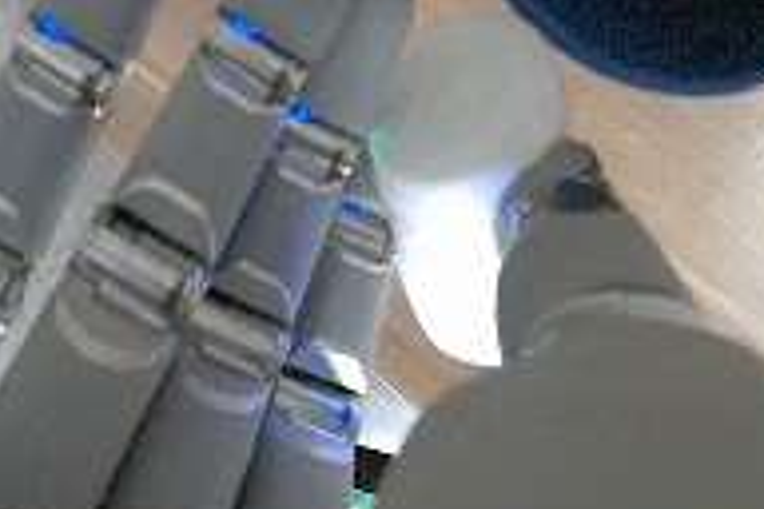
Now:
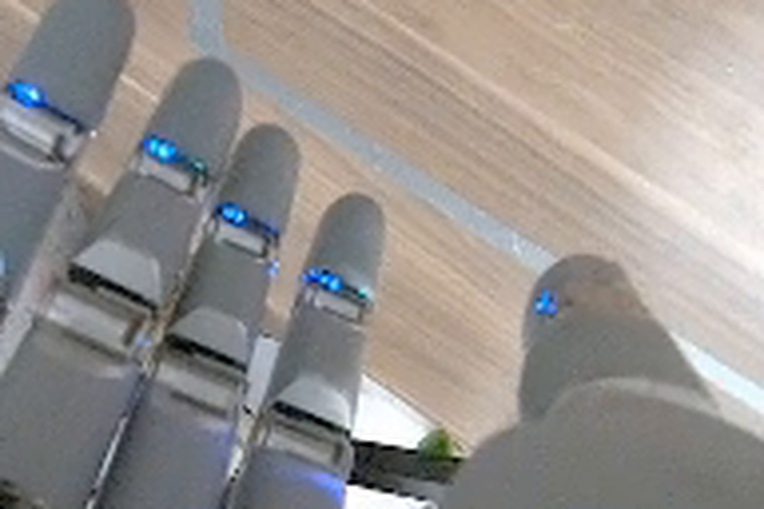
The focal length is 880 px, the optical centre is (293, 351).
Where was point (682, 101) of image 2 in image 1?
[745, 219]
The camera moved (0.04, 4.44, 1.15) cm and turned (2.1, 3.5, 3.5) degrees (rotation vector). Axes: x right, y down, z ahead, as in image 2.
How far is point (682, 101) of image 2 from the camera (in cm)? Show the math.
Same point in image 1: (745, 219)
Lens distortion: small, but non-square pixels can throw off triangulation
Estimated depth ≈ 33.7 cm
